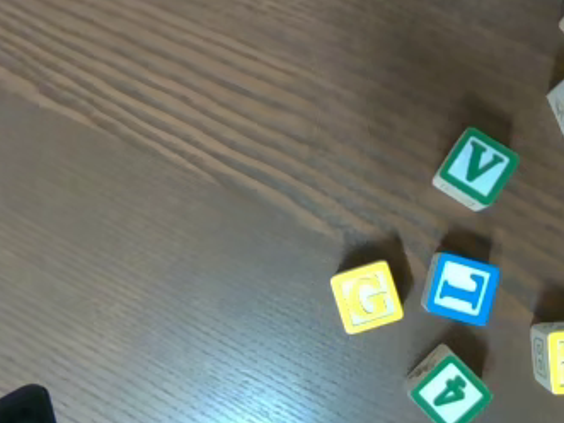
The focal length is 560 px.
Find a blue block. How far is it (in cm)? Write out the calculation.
Pixel: (460, 285)
Edges: (428, 280), (492, 298)
Span in pixels = √((492 - 428)² + (298 - 280)²) = 66 px
Actual span ≈ 3.2 cm
Depth = focal length × actual span / span in pixels = 560 × 3.2 / 66 = 27.2 cm
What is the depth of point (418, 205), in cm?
30.5
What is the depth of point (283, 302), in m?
0.309
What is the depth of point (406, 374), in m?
0.301
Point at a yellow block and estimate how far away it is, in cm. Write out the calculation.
Pixel: (363, 285)
Edges: (357, 269), (376, 327)
Span in pixels = √((376 - 357)² + (327 - 269)²) = 61 px
Actual span ≈ 3.0 cm
Depth = focal length × actual span / span in pixels = 560 × 3.0 / 61 = 27.5 cm
